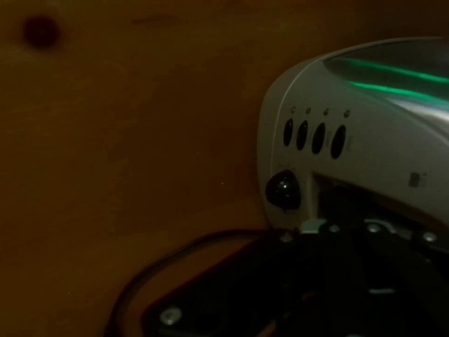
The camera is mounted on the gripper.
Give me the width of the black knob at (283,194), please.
2.1 centimeters
